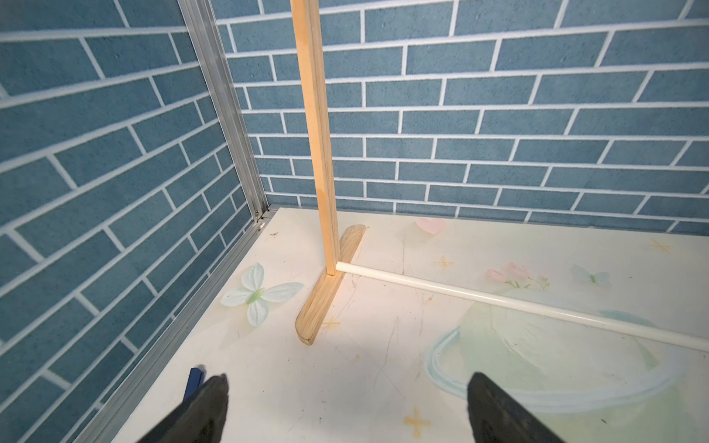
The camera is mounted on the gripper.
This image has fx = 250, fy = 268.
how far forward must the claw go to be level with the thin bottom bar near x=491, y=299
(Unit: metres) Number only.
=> 0.195
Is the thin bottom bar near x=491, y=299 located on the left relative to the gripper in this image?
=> Nope.
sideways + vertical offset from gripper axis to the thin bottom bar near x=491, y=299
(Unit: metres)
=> 0.192 to the right, 0.127 down
